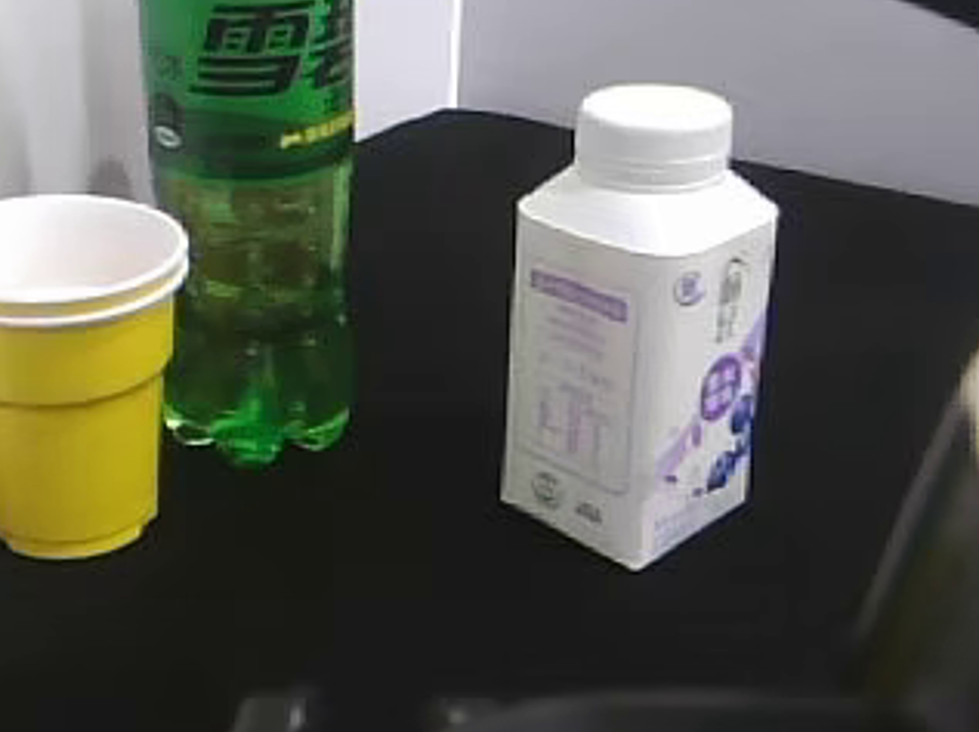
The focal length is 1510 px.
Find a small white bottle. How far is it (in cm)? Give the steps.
Pixel: (647, 248)
Endpoints: (621, 560), (658, 88)
Apparent size = sqrt((658 - 621)**2 + (560 - 88)**2) = 473 px
Physical size ~ 12.6 cm
Depth = focal length * physical size / apparent size = 1510 * 12.6 / 473 = 40.2 cm
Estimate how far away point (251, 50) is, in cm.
40.0
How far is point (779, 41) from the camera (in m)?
0.694
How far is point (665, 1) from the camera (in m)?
0.720
